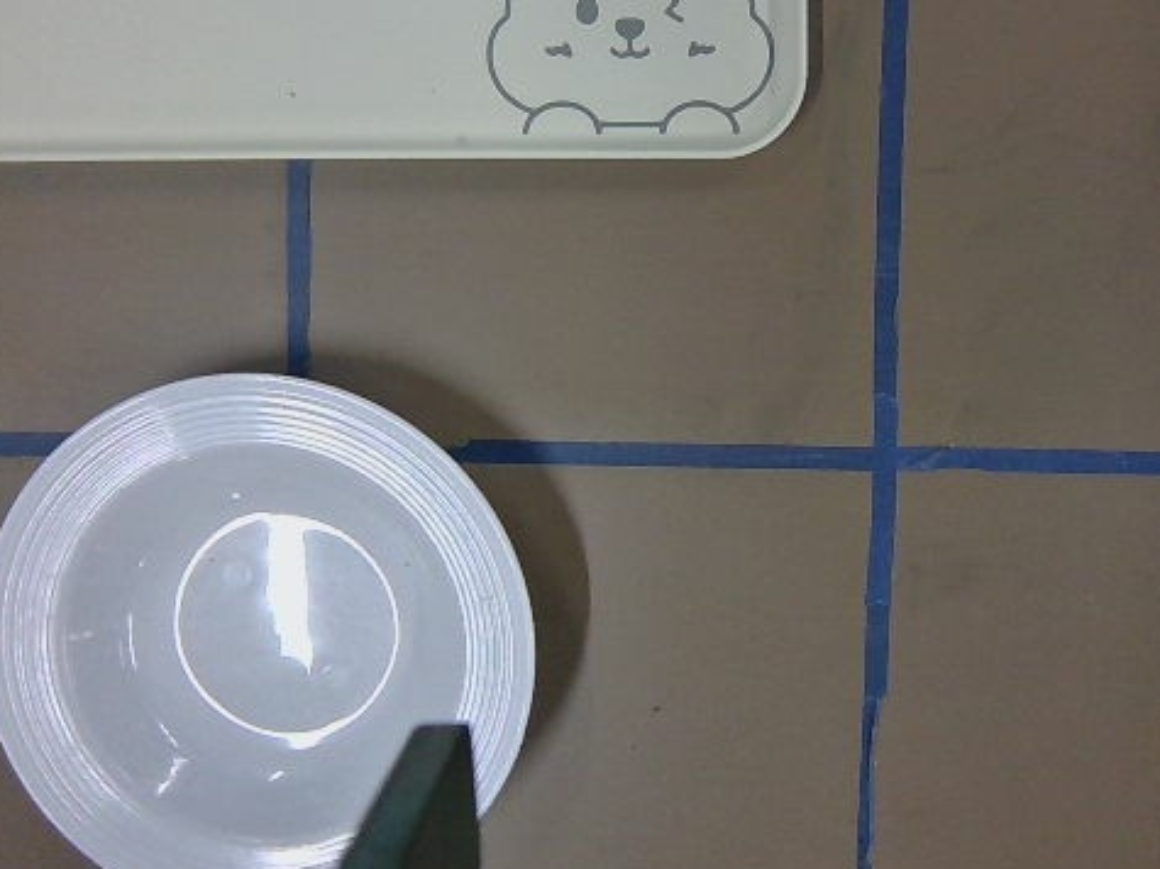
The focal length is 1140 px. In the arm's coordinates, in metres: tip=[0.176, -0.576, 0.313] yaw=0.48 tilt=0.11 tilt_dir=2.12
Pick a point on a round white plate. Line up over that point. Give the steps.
Round white plate: pixel (250, 582)
Where the gripper would land: (768, 466)
Error right in the picture ≈ -0.217 m
Error up in the picture ≈ -0.042 m
Picture right, in the arm's axes = (cos(yaw), sin(yaw)) = (cos(0.48), sin(0.48)) = (0.887, 0.462)
Picture up, in the arm's axes = (-sin(yaw), cos(yaw)) = (-0.462, 0.887)
Move = error right · picture right + error up · picture up = -0.217 · (0.887, 0.462) + (-0.042) · (-0.462, 0.887) = (-0.173, -0.138) m
Target = tip + move = (0.176, -0.576) + (-0.173, -0.138) = (0.003, -0.714) m
Length of the move = √((-0.173)² + (-0.138)²) = 0.221 m
Already lined up (within 0.02 m)? 0.221 ≥ 0.02, so no
